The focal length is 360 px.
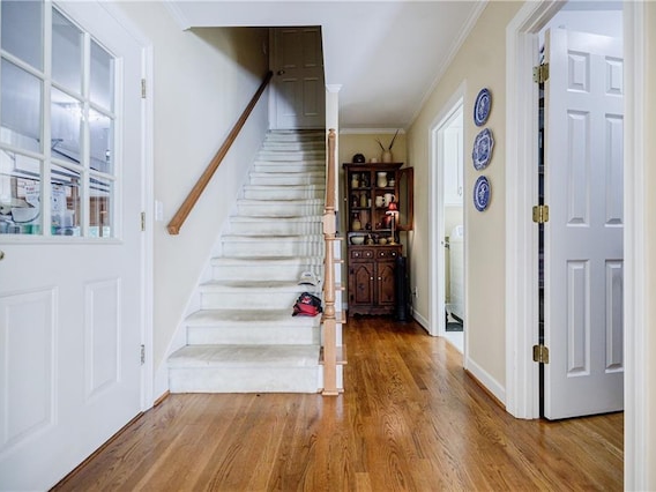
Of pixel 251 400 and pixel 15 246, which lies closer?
pixel 15 246

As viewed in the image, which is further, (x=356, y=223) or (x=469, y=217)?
(x=356, y=223)

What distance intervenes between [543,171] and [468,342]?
1.24 m

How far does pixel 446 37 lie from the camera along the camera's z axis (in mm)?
2480

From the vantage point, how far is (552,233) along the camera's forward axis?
177 centimetres

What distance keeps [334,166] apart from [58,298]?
2010mm

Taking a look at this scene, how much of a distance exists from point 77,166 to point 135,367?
100cm

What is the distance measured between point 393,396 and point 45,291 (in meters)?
1.74

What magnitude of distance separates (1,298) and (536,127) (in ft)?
7.53

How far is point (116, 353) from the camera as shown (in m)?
1.66

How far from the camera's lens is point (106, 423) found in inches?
62.6

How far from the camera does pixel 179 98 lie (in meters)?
2.30

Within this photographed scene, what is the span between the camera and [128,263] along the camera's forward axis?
1751mm

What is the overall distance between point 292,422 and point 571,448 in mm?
1246

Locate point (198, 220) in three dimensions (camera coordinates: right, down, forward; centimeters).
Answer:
(-96, -19, 264)

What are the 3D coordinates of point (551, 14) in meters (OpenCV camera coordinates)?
(1.03, -1.06, 1.64)

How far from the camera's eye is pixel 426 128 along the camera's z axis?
3.63 meters

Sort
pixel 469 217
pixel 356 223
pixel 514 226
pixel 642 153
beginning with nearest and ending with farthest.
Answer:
pixel 642 153 < pixel 514 226 < pixel 469 217 < pixel 356 223

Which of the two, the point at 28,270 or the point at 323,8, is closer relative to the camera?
the point at 28,270

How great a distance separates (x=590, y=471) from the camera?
1.38 metres

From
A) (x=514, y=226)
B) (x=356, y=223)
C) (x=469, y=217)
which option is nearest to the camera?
(x=514, y=226)

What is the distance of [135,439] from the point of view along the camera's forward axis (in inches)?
63.9

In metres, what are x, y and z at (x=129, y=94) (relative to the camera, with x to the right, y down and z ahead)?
(-0.98, -0.75, 1.77)
